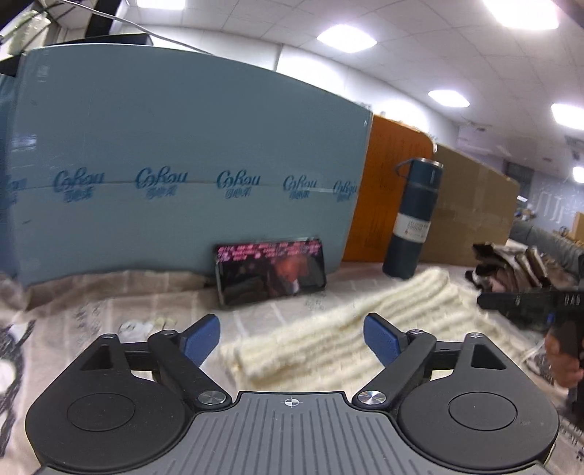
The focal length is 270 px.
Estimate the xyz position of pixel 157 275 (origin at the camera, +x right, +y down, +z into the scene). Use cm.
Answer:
(-14.2, 2.5, 26.0)

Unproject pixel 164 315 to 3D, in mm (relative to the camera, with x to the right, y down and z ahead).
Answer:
(-127, 62, 241)

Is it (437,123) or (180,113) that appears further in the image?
(437,123)

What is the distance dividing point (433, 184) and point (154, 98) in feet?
1.398

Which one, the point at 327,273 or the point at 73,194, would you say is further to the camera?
the point at 327,273

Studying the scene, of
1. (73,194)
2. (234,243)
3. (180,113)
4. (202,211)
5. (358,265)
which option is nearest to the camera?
(73,194)

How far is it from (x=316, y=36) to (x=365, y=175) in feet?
11.730

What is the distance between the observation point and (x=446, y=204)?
540mm

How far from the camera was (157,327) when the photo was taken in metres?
0.219

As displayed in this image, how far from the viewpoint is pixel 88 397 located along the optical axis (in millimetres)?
46

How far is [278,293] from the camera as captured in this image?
33.8 cm

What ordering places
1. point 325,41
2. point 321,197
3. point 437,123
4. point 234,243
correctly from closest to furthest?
point 234,243, point 321,197, point 325,41, point 437,123

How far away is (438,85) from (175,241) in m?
4.658

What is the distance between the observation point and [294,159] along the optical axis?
0.322 m

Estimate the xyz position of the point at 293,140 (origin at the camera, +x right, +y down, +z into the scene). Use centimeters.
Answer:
(0.0, -13.3, 31.0)

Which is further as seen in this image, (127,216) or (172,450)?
(127,216)

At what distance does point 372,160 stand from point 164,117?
343mm

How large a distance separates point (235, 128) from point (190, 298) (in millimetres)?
189

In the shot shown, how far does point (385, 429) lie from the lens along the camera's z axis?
4.5 cm

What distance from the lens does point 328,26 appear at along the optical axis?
2.450m

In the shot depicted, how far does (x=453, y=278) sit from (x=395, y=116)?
15.407 feet

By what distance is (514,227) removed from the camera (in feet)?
5.143

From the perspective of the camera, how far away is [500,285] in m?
0.383
